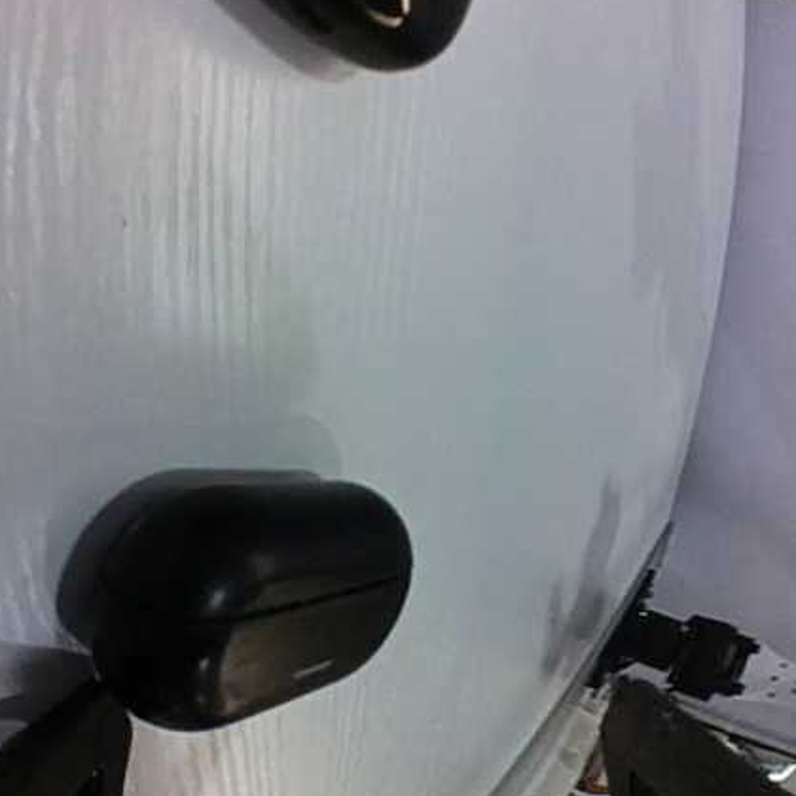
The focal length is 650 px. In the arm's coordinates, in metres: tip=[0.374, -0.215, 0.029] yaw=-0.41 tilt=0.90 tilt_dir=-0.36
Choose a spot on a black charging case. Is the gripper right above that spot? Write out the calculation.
Black charging case: pixel (245, 596)
Where the gripper would land: (306, 687)
Error right in the picture ≈ -0.009 m
Error up in the picture ≈ 0.026 m
Picture right, in the arm's axes = (cos(yaw), sin(yaw)) = (cos(-0.41), sin(-0.41)) = (0.917, -0.399)
Picture up, in the arm's axes = (-sin(yaw), cos(yaw)) = (0.399, 0.917)
Move = error right · picture right + error up · picture up = -0.009 · (0.917, -0.399) + 0.026 · (0.399, 0.917) = (0.002, 0.027) m
New position = tip + move = (0.374, -0.215) + (0.002, 0.027) = (0.376, -0.188) m
Length of the move = √(0.002² + 0.027²) = 0.027 m
Lined up (within 0.02 m)? 0.027 ≥ 0.02, so no
